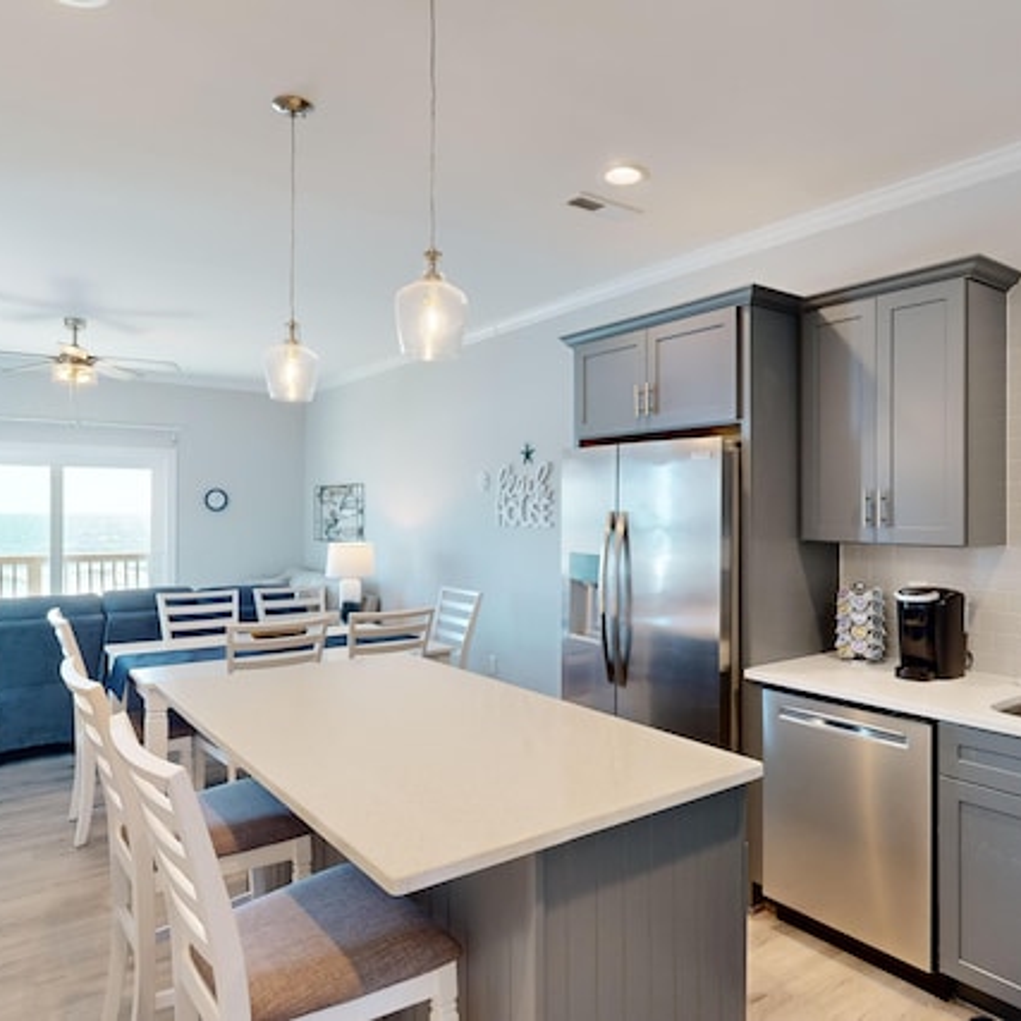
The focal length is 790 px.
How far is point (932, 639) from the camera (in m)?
2.736
